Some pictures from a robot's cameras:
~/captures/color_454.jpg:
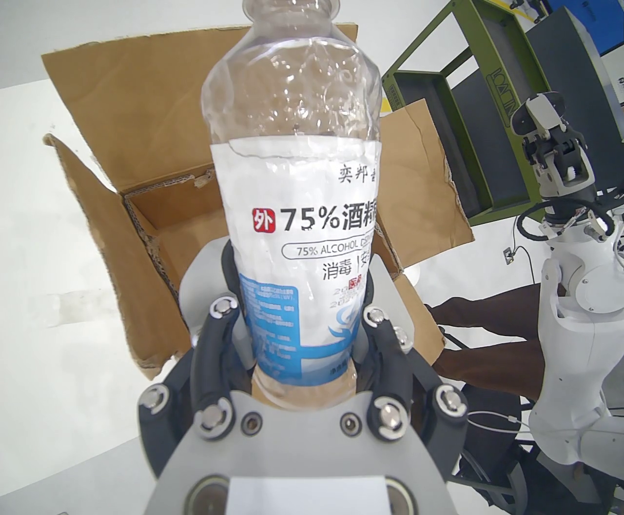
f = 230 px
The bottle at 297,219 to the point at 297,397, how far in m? 0.077 m
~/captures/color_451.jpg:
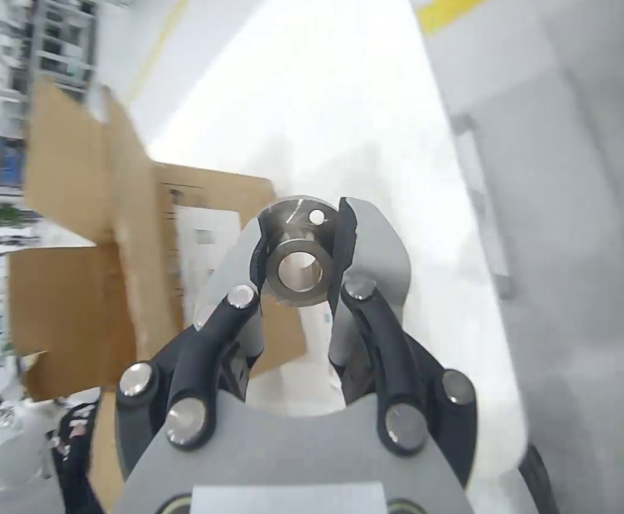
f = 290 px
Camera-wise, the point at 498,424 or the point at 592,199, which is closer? The point at 498,424
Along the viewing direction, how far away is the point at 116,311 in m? 0.485 m
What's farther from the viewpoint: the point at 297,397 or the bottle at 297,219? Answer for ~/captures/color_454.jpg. The point at 297,397
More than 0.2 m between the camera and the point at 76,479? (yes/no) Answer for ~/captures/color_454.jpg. Yes
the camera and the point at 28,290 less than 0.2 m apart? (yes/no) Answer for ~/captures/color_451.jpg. No
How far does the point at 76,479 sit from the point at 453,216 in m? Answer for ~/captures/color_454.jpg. 0.697 m
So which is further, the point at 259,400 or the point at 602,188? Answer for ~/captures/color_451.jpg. The point at 602,188
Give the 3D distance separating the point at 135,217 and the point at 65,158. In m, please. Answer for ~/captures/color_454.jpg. 0.129 m
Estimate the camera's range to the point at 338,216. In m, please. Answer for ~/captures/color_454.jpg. 0.077 m
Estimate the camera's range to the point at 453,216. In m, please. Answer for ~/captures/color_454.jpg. 0.358 m
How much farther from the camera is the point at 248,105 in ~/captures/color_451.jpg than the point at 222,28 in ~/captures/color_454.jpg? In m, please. 0.222 m
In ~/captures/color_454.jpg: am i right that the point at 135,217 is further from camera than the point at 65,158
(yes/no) Yes
